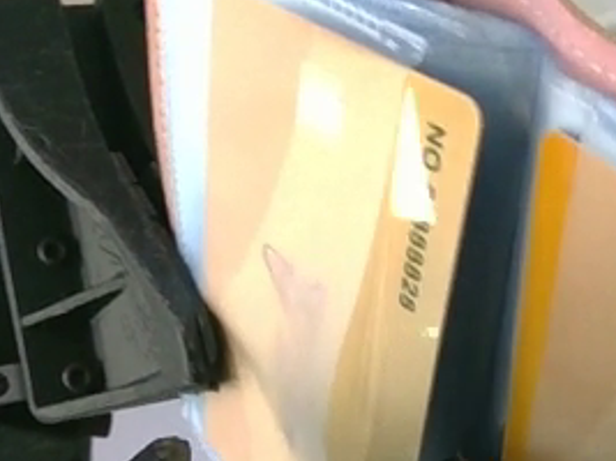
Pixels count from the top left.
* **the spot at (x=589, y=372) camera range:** 11.0 centimetres
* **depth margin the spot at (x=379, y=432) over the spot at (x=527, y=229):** 2.4 centimetres
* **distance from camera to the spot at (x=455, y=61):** 11.4 centimetres
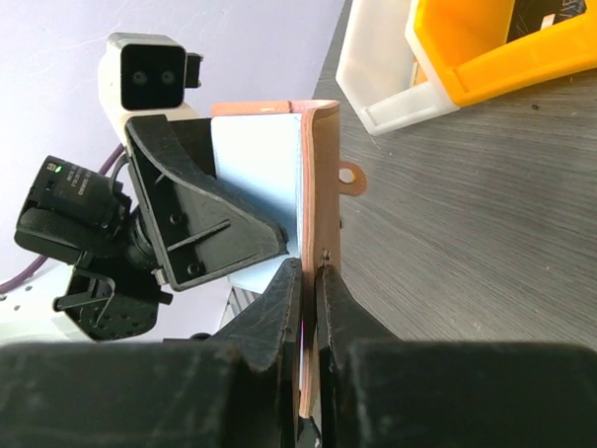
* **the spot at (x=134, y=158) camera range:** 24.0 centimetres
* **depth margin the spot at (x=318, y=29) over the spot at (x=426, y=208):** 36.0 centimetres
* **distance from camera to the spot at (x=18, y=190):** 66.4 centimetres
